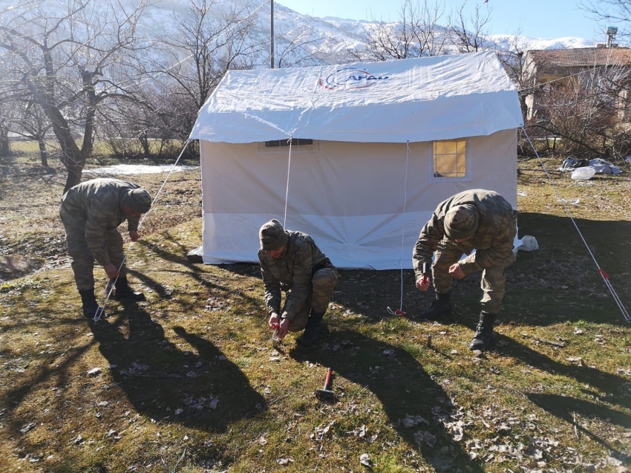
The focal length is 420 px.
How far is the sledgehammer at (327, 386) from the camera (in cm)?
362.3
